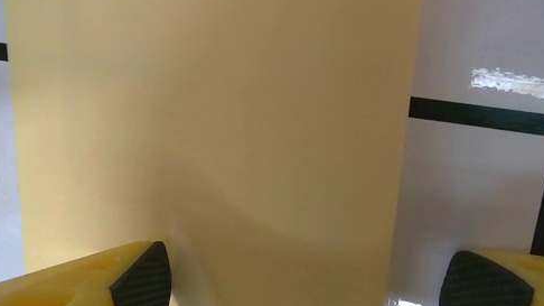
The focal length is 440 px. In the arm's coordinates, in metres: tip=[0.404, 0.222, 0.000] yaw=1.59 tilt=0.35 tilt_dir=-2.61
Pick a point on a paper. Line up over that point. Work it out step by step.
Paper: at (218, 51)
Going straight down, the gripper lands at: (317, 262)
Gap right in the picture ≈ -0.015 m
Gap up in the picture ≈ 0.045 m
Picture right, in the arm's axes = (cos(yaw), sin(yaw)) = (cos(1.59), sin(1.59)) = (-0.019, 1.000)
Picture up, in the arm's axes = (-sin(yaw), cos(yaw)) = (-1.000, -0.019)
Move = gap right × picture right + gap up × picture up = -0.015 × (-0.019, 1.000) + 0.045 × (-1.000, -0.019) = (-0.045, -0.016) m
Goal = tip + move = (0.404, 0.222) + (-0.045, -0.016) = (0.359, 0.206) m
Distance to move = √((-0.045)² + (-0.016)²) = 0.048 m
Already lined up (within 0.02 m)? 0.048 ≥ 0.02, so no
